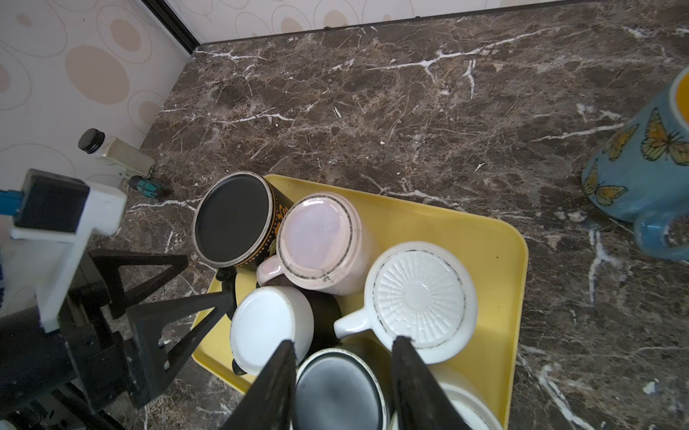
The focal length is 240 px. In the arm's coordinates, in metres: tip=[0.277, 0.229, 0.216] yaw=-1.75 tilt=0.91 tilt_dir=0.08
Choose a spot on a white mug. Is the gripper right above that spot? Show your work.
White mug: pixel (420, 293)
Where the gripper would land: (386, 335)
Gap right in the picture ≈ 0.030 m
Gap up in the picture ≈ 0.031 m
Picture right, in the arm's axes = (cos(yaw), sin(yaw)) = (cos(-1.75), sin(-1.75)) = (-0.178, -0.984)
Picture up, in the arm's axes = (-sin(yaw), cos(yaw)) = (0.984, -0.178)
Move = gap right × picture right + gap up × picture up = 0.030 × (-0.178, -0.984) + 0.031 × (0.984, -0.178) = (0.025, -0.035) m
New position = tip + move = (0.277, 0.229) + (0.025, -0.035) = (0.302, 0.194) m
Length of the move = √(0.025² + (-0.035)²) = 0.043 m
Lined up (within 0.02 m)? 0.043 ≥ 0.02, so no
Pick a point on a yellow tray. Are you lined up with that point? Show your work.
Yellow tray: pixel (486, 244)
Where the gripper would land: (386, 335)
Gap right in the picture ≈ 0.107 m
Gap up in the picture ≈ 0.086 m
Picture right, in the arm's axes = (cos(yaw), sin(yaw)) = (cos(-1.75), sin(-1.75)) = (-0.178, -0.984)
Picture up, in the arm's axes = (-sin(yaw), cos(yaw)) = (0.984, -0.178)
Move = gap right × picture right + gap up × picture up = 0.107 × (-0.178, -0.984) + 0.086 × (0.984, -0.178) = (0.066, -0.121) m
New position = tip + move = (0.277, 0.229) + (0.066, -0.121) = (0.343, 0.108) m
Length of the move = √(0.066² + (-0.121)²) = 0.138 m
Lined up (within 0.02 m)? 0.138 ≥ 0.02, so no
